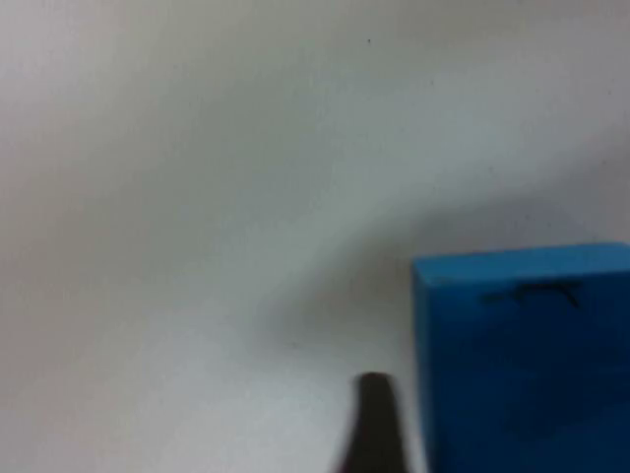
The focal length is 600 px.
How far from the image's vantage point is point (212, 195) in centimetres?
16.5

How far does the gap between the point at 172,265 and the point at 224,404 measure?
0.042m

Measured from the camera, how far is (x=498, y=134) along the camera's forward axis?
15.7cm

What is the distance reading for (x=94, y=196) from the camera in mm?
167

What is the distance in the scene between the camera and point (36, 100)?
0.167 m

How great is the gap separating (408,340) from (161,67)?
0.099 m

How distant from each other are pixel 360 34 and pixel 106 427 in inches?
5.09

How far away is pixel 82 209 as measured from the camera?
16.8 centimetres

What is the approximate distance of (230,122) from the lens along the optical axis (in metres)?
0.163

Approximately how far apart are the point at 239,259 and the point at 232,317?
0.016 m

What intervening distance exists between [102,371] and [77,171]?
0.057 metres

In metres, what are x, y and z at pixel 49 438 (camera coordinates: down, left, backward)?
(0.053, 0.076, -0.174)

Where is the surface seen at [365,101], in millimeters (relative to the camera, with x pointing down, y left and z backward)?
(-40, -14, -159)

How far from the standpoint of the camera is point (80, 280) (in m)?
0.170

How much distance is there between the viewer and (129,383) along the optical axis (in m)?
0.171

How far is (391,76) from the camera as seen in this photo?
15.8 centimetres

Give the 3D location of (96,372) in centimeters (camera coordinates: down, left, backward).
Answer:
(3.4, 6.2, -17.2)

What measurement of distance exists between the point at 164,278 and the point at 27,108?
0.197ft
